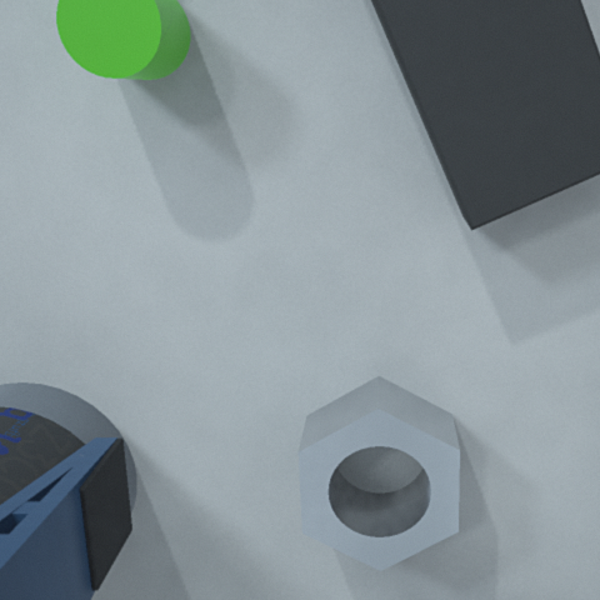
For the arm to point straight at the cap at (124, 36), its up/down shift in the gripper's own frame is 7.1 cm up.
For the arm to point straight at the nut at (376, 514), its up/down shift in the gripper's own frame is 4.5 cm down.
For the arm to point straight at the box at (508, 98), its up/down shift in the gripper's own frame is 6.0 cm up.
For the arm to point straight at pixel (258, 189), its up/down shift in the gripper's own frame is 3.8 cm up.
